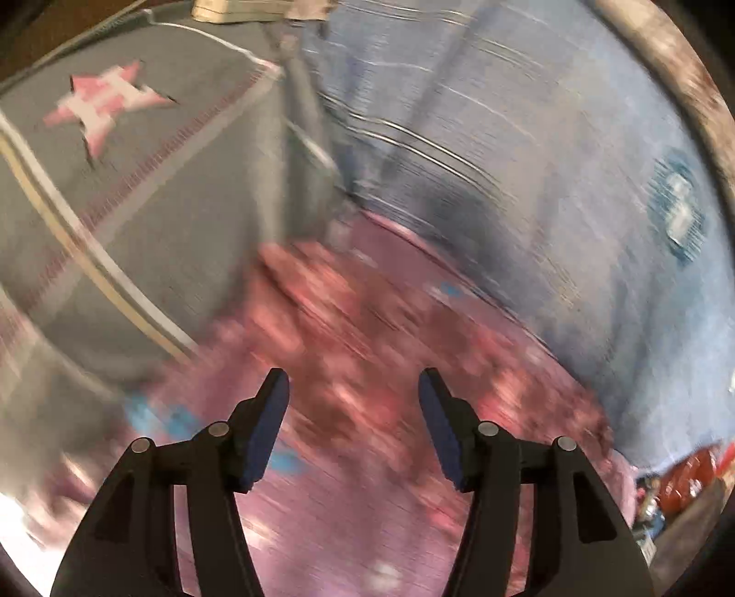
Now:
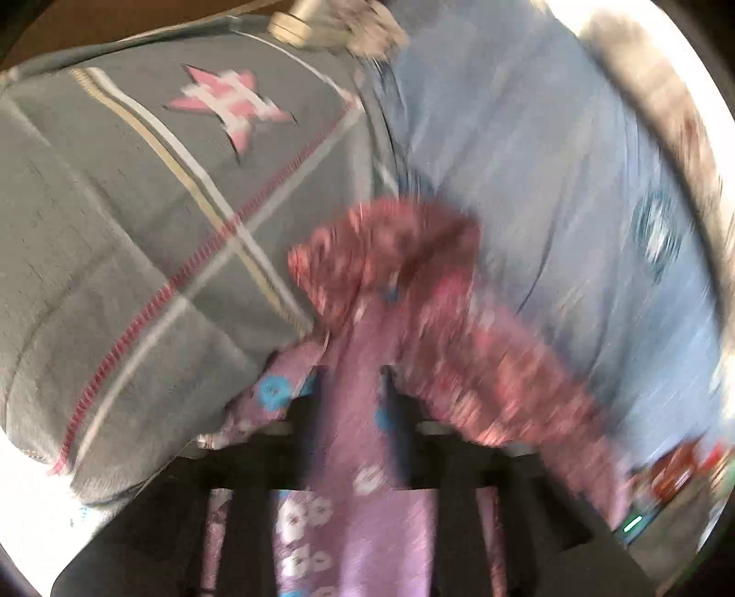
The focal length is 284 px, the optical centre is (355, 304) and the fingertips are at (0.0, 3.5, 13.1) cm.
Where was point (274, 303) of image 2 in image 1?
[139, 324]
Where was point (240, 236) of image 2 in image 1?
[89, 250]
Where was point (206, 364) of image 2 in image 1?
[57, 392]
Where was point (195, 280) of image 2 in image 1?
[43, 304]
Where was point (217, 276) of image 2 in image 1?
[66, 298]
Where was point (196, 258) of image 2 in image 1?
[46, 281]
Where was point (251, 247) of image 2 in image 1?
[103, 261]
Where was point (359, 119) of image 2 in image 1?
[273, 85]
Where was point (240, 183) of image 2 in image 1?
[91, 190]
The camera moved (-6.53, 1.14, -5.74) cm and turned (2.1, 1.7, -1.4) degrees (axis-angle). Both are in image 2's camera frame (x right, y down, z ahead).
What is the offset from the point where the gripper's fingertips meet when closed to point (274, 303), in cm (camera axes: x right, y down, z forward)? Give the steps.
Same point in image 1: (139, 324)
Lens distortion: too large to triangulate
Estimated depth ≈ 16.5 cm
Right of the camera ≈ -4.9 cm
Down from the camera ≈ -0.1 cm
From the fingertips = (right, down, depth) - fingertips = (-4.9, -0.1, 16.5) - (0.0, 3.5, 13.1) = (-4.9, -3.6, 3.4) cm
Between the fingers? no
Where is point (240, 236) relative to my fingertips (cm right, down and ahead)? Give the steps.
Same point in image 1: (89, 250)
Lens distortion: too large to triangulate
Estimated depth ≈ 14.1 cm
Right of the camera ≈ -6.3 cm
Down from the camera ≈ -3.7 cm
From the fingertips = (right, down, depth) - fingertips = (-6.3, -3.7, 14.1) - (0.0, 3.5, 13.1) = (-6.3, -7.2, 1.0) cm
Between the fingers? no
